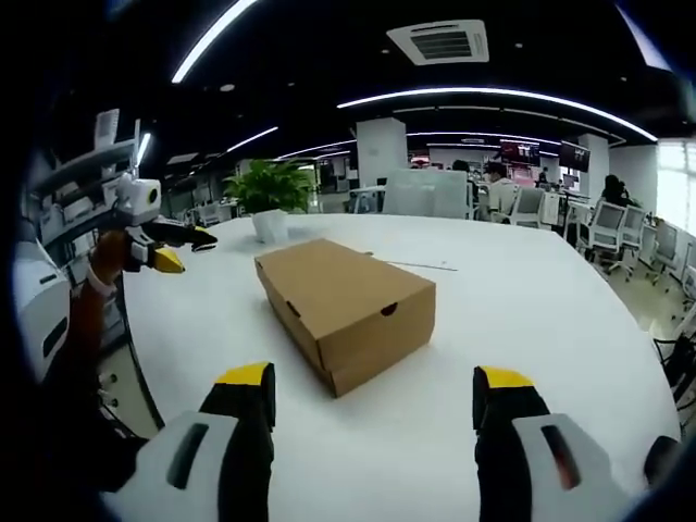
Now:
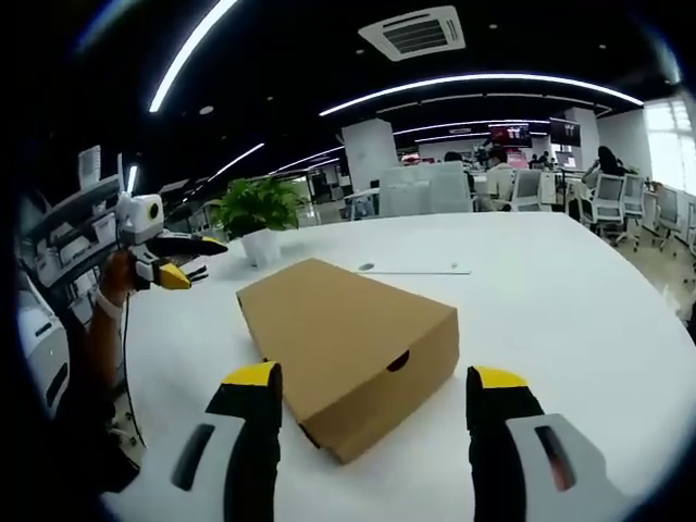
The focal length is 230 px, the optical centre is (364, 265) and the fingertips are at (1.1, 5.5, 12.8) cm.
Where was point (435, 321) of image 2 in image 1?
[418, 288]
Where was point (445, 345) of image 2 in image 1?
[424, 312]
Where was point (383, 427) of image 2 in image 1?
[372, 370]
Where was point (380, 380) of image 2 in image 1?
[375, 320]
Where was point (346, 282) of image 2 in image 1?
[350, 258]
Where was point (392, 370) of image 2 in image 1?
[384, 315]
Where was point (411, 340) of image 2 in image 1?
[398, 299]
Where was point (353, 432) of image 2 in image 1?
[350, 362]
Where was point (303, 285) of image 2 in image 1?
[316, 257]
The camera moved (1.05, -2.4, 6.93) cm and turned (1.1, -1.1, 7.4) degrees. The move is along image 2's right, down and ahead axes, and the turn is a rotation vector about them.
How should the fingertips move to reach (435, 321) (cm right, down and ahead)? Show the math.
Same point in image 1: (418, 288)
Lens distortion: too large to triangulate
Depth by eye ≈ 17.7 cm
Right of the camera ≈ 5.8 cm
Down from the camera ≈ 4.5 cm
Offset = (right, down, depth) - fingertips = (5.8, 4.5, 17.7) - (1.1, 5.5, 12.8) = (4.7, -1.0, 4.9) cm
Would the fingertips close on that exact spot? no
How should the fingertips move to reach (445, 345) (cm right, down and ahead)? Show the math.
Same point in image 1: (424, 312)
Lens distortion: too large to triangulate
Depth by eye ≈ 18.3 cm
Right of the camera ≈ 7.0 cm
Down from the camera ≈ 7.0 cm
Offset = (right, down, depth) - fingertips = (7.0, 7.0, 18.3) - (1.1, 5.5, 12.8) = (5.9, 1.5, 5.5) cm
Would the fingertips close on that exact spot? no
